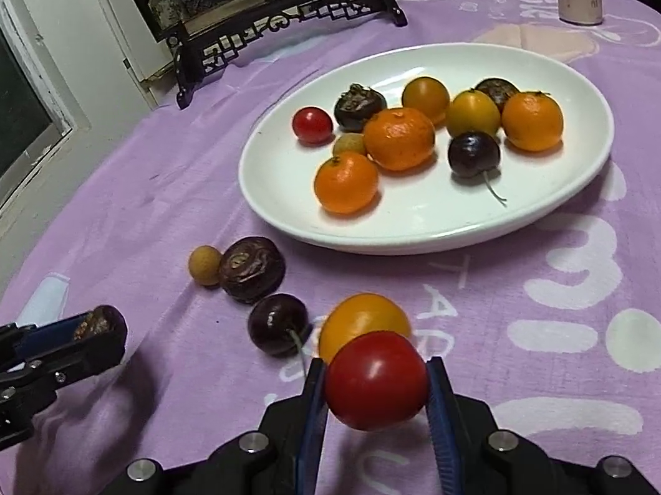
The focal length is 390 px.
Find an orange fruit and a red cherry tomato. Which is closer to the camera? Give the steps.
Orange fruit: at (400, 137), depth ≈ 21.8 cm
Red cherry tomato: at (376, 378), depth ≈ 10.2 cm
Compare the depths: 10.2 < 21.8
Closer: red cherry tomato
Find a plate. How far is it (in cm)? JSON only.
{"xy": [424, 213], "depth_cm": 21.4}
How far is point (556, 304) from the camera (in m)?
0.164
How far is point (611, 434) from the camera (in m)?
0.119
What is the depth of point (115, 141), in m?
1.160
